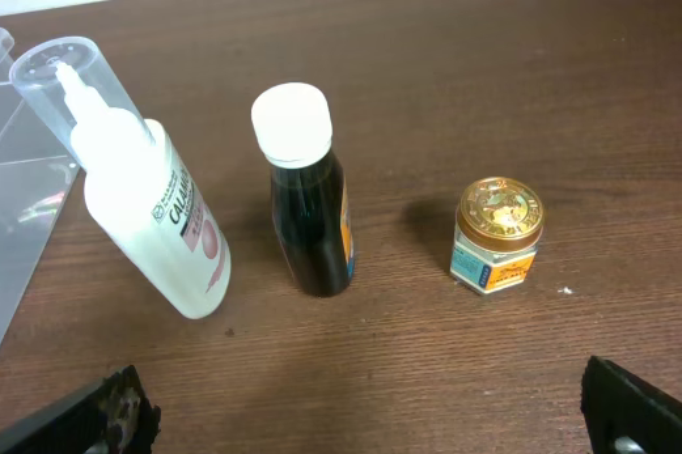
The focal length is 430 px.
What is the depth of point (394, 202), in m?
0.278
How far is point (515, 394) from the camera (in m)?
0.198
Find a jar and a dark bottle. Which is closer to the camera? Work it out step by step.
Jar: pixel (499, 221), depth ≈ 19.4 cm
Dark bottle: pixel (289, 113), depth ≈ 16.2 cm
Comparison: 16.2 < 19.4
Closer to the camera: dark bottle
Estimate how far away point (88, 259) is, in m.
0.275
